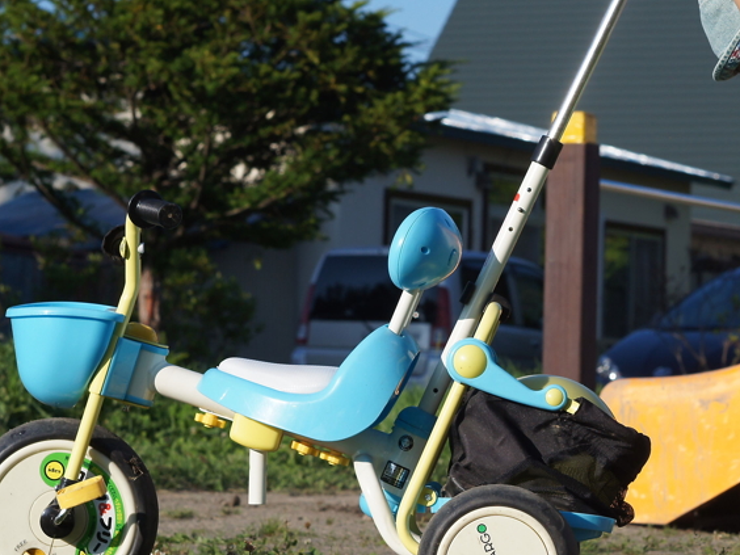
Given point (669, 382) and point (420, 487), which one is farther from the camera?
point (669, 382)

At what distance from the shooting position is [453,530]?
3.02 meters

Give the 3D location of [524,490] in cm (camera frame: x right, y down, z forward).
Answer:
(35, 48, 301)

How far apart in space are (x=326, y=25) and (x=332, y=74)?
46 centimetres

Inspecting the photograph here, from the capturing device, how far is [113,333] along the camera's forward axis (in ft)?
10.9

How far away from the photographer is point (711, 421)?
4.98 metres

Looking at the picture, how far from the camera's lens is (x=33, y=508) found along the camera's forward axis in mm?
3358

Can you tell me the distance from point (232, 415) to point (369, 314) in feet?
32.0

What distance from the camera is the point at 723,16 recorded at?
3163 mm

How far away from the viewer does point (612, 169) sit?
20122 mm

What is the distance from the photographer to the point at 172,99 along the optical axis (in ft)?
40.3

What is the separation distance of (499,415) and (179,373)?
81 centimetres

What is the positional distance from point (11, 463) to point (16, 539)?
0.60 feet

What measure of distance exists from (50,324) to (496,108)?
1256 inches

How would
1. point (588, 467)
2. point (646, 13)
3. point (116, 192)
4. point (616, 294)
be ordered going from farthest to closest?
point (646, 13) > point (616, 294) > point (116, 192) > point (588, 467)

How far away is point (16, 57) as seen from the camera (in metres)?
12.2

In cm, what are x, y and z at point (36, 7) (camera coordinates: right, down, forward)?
(-293, -239, 1210)

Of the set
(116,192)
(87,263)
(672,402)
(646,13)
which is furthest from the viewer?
(646,13)

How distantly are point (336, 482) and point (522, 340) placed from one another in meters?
6.69

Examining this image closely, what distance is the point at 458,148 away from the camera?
18272mm

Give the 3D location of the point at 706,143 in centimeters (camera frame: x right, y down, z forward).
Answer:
(805, -321, 3152)

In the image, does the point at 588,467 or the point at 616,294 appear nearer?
the point at 588,467

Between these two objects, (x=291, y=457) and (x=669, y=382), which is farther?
(x=291, y=457)
